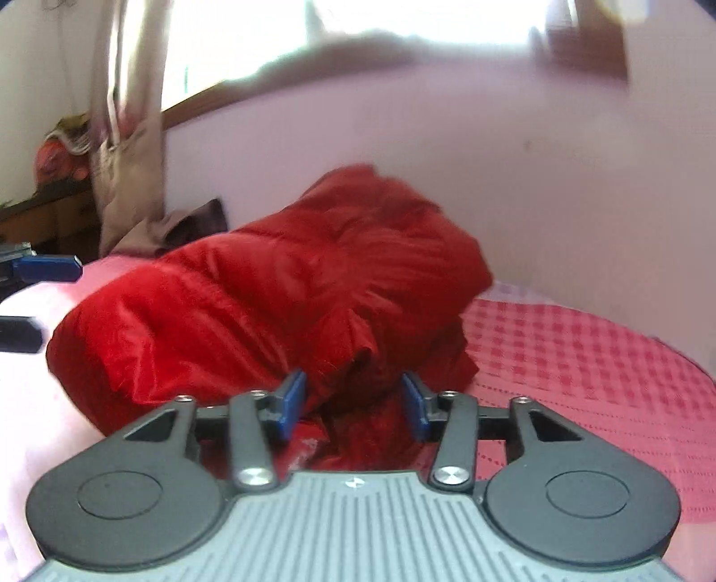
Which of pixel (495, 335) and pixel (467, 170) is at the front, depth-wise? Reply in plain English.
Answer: Pixel (495, 335), I think.
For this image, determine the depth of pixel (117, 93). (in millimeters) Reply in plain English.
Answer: The depth is 715 mm.
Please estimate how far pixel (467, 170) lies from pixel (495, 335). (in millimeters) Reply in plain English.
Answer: Just about 242 mm.
